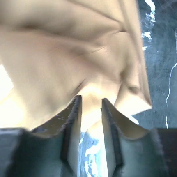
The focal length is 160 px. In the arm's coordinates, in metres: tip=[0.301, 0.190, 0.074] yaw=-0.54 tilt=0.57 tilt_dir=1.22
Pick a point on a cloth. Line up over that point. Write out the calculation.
Cloth: at (61, 41)
Where the gripper would land: (92, 93)
Offset right in the image ≈ -0.035 m
Offset up in the image ≈ 0.050 m
Image right, in the arm's axes = (cos(yaw), sin(yaw)) = (cos(-0.54), sin(-0.54)) = (0.858, -0.514)
Image up, in the arm's axes = (-sin(yaw), cos(yaw)) = (0.514, 0.858)
Move = offset right × image right + offset up × image up = -0.035 × (0.858, -0.514) + 0.050 × (0.514, 0.858) = (-0.004, 0.061) m
New position = tip + move = (0.301, 0.190) + (-0.004, 0.061) = (0.297, 0.251) m
Length of the move = √((-0.004)² + 0.061²) = 0.061 m
Already lined up (within 0.02 m)? 0.061 ≥ 0.02, so no
